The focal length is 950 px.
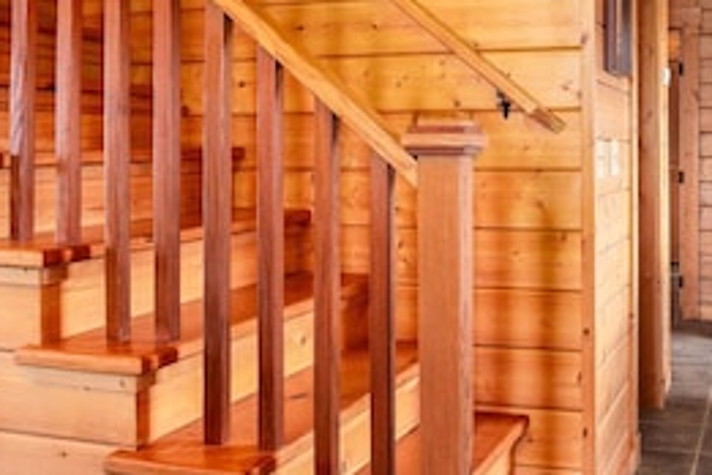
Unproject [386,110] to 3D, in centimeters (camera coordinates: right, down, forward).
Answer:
(10, -39, 290)

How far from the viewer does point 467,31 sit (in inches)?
108

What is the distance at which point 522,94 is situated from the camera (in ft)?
8.52

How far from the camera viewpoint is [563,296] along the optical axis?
2.79 m

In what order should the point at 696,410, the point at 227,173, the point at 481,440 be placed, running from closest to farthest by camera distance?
1. the point at 227,173
2. the point at 481,440
3. the point at 696,410

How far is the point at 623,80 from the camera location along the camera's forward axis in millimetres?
3333

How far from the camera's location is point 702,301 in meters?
6.55

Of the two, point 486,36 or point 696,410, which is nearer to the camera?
point 486,36

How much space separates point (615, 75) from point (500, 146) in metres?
0.61

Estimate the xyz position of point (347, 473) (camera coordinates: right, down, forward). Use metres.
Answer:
(-0.01, 0.55, 2.31)

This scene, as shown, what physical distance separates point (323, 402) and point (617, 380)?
1827 mm

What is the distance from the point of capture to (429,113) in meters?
2.85

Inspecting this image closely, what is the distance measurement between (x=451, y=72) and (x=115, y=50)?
1119mm

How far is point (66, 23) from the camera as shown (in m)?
2.06

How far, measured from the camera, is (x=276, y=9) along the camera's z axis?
301 centimetres

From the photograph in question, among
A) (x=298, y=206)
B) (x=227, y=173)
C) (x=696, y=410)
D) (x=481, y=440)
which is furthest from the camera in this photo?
(x=696, y=410)

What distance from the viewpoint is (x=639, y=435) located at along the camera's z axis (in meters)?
4.04

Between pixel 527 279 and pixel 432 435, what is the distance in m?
1.13

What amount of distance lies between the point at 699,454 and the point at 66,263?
2794 millimetres

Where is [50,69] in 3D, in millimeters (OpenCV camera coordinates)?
(-1076, -604, 3450)

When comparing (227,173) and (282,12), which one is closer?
(227,173)

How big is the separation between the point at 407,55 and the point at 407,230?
54 cm

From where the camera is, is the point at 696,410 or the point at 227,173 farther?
the point at 696,410
